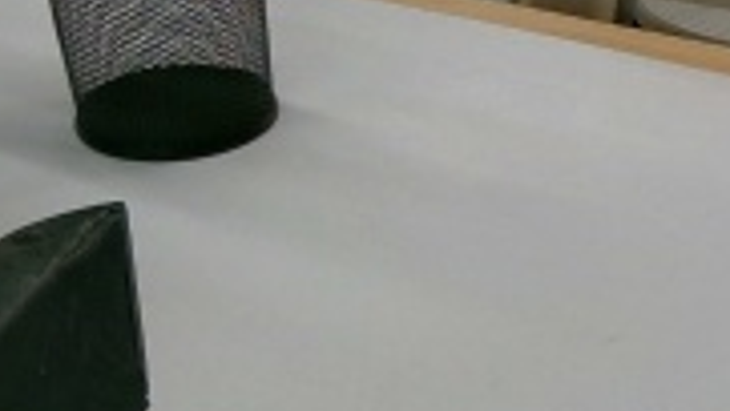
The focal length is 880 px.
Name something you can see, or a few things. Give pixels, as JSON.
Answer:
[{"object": "mesh cup", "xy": [155, 10]}]

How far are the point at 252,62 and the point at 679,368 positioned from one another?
0.20 metres

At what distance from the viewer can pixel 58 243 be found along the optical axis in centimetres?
8.1

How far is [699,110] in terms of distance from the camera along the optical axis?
0.38 m

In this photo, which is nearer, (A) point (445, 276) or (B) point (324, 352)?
(B) point (324, 352)

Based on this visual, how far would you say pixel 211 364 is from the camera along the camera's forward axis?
248mm

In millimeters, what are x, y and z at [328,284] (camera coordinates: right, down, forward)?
(-10, 24, 279)

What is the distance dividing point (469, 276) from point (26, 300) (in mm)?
216

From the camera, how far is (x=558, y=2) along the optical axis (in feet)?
5.41

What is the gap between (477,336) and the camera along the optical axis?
0.834 feet

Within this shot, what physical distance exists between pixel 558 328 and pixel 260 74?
0.17 m

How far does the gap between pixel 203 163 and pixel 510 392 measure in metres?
0.17

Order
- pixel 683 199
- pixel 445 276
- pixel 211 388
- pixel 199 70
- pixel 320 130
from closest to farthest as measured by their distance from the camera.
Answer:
1. pixel 211 388
2. pixel 445 276
3. pixel 683 199
4. pixel 199 70
5. pixel 320 130

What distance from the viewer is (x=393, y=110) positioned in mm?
386

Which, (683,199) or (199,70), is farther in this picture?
(199,70)

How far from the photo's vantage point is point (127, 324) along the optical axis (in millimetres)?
87

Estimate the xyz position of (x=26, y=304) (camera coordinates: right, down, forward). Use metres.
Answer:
(-0.026, 0.008, 0.072)

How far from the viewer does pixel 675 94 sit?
1.295 ft
